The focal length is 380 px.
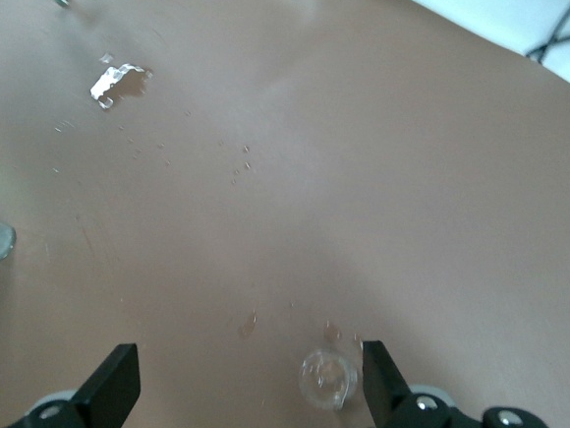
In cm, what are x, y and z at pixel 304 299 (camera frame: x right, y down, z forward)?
(2.3, 10.5, 46.9)

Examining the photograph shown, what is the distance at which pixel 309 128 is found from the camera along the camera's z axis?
1.796 feet

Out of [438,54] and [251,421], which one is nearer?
[251,421]

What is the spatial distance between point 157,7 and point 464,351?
835 mm

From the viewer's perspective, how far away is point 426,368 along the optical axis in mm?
398

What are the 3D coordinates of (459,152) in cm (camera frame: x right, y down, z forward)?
(20.9, -7.4, 45.7)

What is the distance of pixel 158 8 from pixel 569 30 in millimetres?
724

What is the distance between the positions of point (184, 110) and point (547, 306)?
22.92 inches

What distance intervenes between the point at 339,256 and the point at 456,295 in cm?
13.6

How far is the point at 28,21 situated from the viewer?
992mm

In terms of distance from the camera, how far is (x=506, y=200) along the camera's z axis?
1.380 feet

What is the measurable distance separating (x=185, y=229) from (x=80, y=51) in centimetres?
57.6

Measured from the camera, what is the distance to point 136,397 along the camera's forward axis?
0.153 metres

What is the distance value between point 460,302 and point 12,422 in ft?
2.171

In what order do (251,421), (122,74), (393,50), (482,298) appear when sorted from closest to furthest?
1. (482,298)
2. (251,421)
3. (393,50)
4. (122,74)

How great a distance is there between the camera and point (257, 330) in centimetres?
47.8

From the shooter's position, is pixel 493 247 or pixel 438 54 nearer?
pixel 493 247

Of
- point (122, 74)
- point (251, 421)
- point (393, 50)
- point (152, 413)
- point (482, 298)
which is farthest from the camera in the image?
point (122, 74)

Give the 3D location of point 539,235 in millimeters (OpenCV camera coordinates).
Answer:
(265, 22, 398)

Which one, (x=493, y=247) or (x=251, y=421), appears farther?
(x=251, y=421)

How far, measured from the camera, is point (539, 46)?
0.462 meters

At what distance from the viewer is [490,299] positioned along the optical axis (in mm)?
396

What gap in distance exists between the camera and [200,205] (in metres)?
0.574
